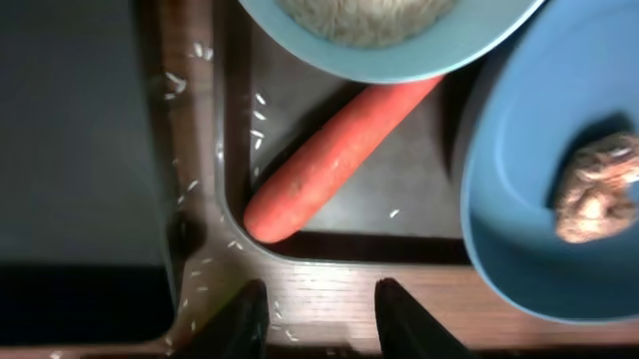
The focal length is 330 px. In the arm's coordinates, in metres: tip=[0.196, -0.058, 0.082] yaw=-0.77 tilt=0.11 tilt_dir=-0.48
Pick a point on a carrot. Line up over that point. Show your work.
Carrot: pixel (301, 187)
Going straight down, the gripper lands at: (305, 194)
Offset right in the picture ≈ -0.002 m
Offset up in the picture ≈ 0.004 m
Picture right, in the arm's axes = (cos(yaw), sin(yaw)) = (cos(-0.77), sin(-0.77)) = (0.718, -0.696)
Picture up, in the arm's axes = (-sin(yaw), cos(yaw)) = (0.696, 0.718)
Move = offset right * picture right + offset up * picture up = -0.002 * (0.718, -0.696) + 0.004 * (0.696, 0.718) = (0.001, 0.004) m
New position = tip + move = (0.196, -0.058) + (0.001, 0.004) = (0.197, -0.054) m
Length of the move = sqrt(0.001^2 + 0.004^2) = 0.004 m
Lined up to begin with (within 0.02 m)? 0.004 < 0.02, so yes
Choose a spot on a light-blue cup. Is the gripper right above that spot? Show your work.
Light-blue cup: pixel (480, 23)
Going straight down, the gripper lands at: (305, 194)
Offset right in the picture ≈ 0.063 m
Offset up in the picture ≈ 0.074 m
Picture right, in the arm's axes = (cos(yaw), sin(yaw)) = (cos(-0.77), sin(-0.77)) = (0.718, -0.696)
Picture up, in the arm's axes = (-sin(yaw), cos(yaw)) = (0.696, 0.718)
Move = offset right * picture right + offset up * picture up = 0.063 * (0.718, -0.696) + 0.074 * (0.696, 0.718) = (0.097, 0.009) m
New position = tip + move = (0.196, -0.058) + (0.097, 0.009) = (0.293, -0.049) m
Length of the move = sqrt(0.097^2 + 0.009^2) = 0.097 m
Lined up (within 0.02 m)? 0.097 >= 0.02, so no
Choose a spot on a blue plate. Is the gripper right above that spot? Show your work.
Blue plate: pixel (560, 81)
Going straight down, the gripper lands at: (305, 194)
Offset right in the picture ≈ 0.132 m
Offset up in the picture ≈ 0.050 m
Picture right, in the arm's axes = (cos(yaw), sin(yaw)) = (cos(-0.77), sin(-0.77)) = (0.718, -0.696)
Picture up, in the arm's axes = (-sin(yaw), cos(yaw)) = (0.696, 0.718)
Move = offset right * picture right + offset up * picture up = 0.132 * (0.718, -0.696) + 0.050 * (0.696, 0.718) = (0.130, -0.056) m
New position = tip + move = (0.196, -0.058) + (0.130, -0.056) = (0.326, -0.114) m
Length of the move = sqrt(0.130^2 + (-0.056)^2) = 0.142 m
Lined up (within 0.02 m)? 0.142 >= 0.02, so no
